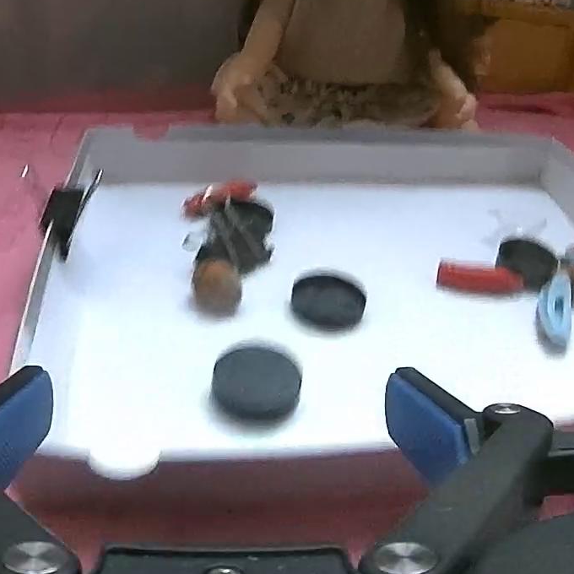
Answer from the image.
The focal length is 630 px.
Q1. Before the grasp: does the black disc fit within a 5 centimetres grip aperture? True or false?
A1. true

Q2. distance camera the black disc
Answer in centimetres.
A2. It's about 22.6 centimetres away.

